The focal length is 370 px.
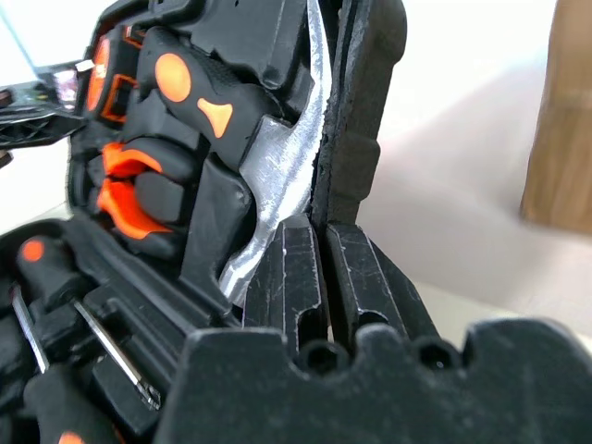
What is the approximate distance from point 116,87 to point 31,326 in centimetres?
13.0

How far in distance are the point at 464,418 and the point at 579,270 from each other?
0.184 meters

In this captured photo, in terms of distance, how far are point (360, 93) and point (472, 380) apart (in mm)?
75

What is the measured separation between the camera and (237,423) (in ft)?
0.134

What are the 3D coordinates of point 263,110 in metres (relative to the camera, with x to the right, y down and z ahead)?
(-0.010, -0.037, 0.120)

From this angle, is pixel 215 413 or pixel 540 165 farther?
pixel 540 165

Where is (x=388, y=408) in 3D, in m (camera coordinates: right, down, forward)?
(0.011, 0.021, 0.041)

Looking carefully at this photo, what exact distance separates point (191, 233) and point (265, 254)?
0.076 meters

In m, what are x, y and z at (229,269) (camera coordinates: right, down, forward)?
(-0.023, 0.017, 0.132)

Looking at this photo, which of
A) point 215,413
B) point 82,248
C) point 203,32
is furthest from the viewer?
point 82,248

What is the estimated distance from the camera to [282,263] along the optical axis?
72 millimetres

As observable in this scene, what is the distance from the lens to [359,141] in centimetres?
10.1

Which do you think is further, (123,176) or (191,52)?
(123,176)

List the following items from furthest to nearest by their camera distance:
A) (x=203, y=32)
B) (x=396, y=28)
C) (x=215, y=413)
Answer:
(x=203, y=32)
(x=396, y=28)
(x=215, y=413)

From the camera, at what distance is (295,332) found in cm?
5.8

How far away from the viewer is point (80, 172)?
236mm

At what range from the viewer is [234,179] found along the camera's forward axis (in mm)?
126

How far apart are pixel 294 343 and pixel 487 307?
0.470ft

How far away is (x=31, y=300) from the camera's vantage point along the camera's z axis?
177mm

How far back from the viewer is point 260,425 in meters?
0.040

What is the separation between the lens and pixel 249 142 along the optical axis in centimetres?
12.2

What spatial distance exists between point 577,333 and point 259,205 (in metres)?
0.142

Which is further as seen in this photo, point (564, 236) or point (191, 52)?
point (564, 236)
